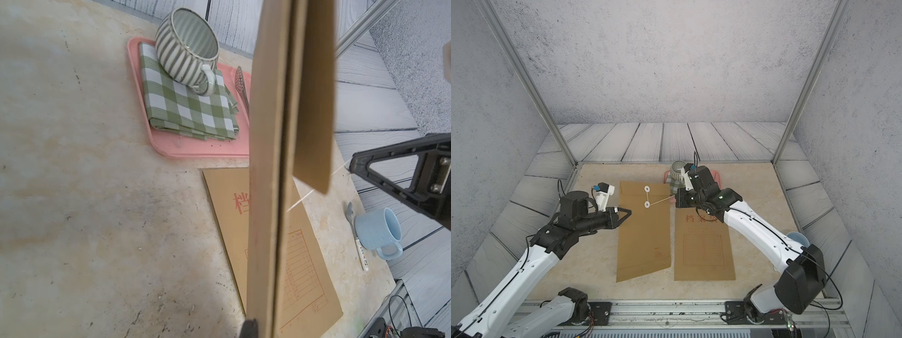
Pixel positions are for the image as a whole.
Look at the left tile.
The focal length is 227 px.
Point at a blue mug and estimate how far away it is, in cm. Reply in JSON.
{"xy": [376, 229], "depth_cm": 61.6}
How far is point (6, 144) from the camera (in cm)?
24.7
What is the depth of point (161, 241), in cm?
31.3
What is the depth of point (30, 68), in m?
0.285
